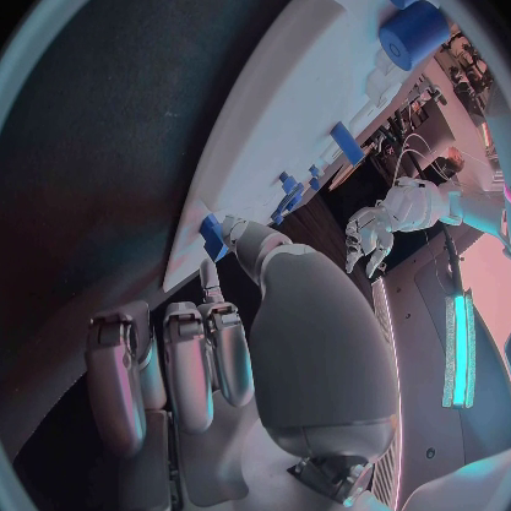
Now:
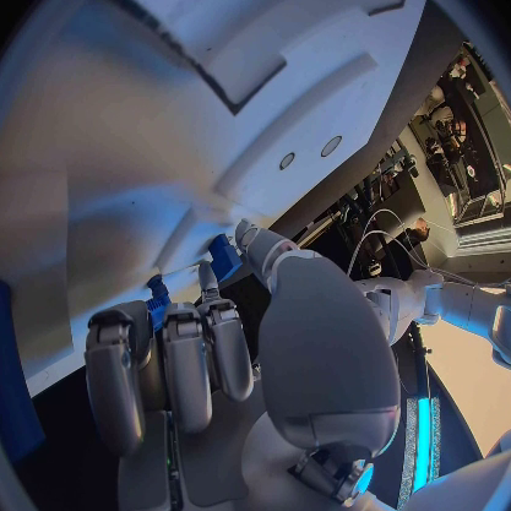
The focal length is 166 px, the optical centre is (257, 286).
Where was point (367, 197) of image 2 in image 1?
[398, 127]
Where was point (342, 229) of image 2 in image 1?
[376, 161]
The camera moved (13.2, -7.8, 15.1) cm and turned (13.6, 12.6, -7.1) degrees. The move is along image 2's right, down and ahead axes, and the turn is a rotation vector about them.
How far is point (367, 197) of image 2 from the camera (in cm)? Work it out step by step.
Same point in image 1: (398, 127)
Lens distortion: too large to triangulate
Depth by eye ≈ 56.7 cm
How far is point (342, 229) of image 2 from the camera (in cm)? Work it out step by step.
Same point in image 1: (376, 161)
Lens distortion: too large to triangulate
Depth by eye ≈ 198.0 cm
